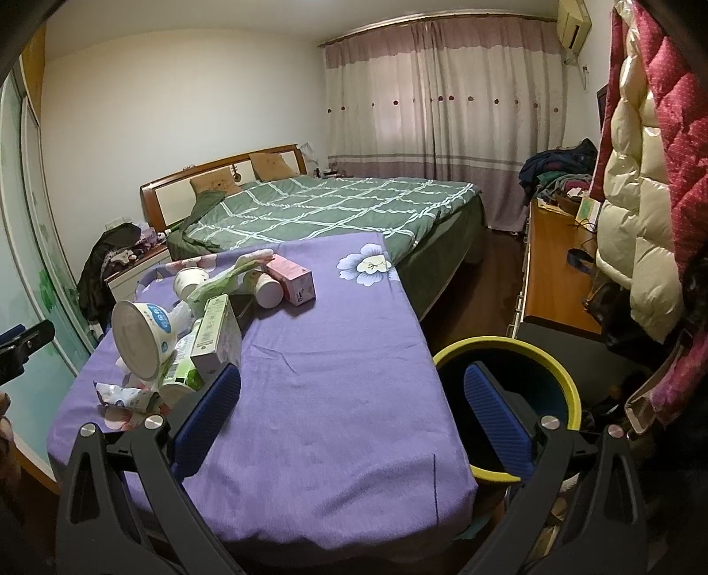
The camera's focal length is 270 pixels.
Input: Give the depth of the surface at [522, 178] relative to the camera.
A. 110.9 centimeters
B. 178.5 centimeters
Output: B.
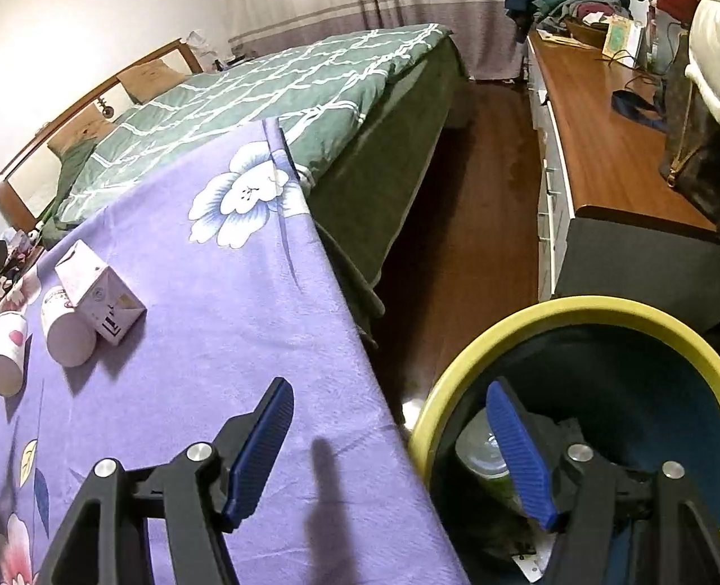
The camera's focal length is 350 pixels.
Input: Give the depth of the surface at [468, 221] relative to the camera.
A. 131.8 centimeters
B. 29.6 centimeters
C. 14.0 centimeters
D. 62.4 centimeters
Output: A.
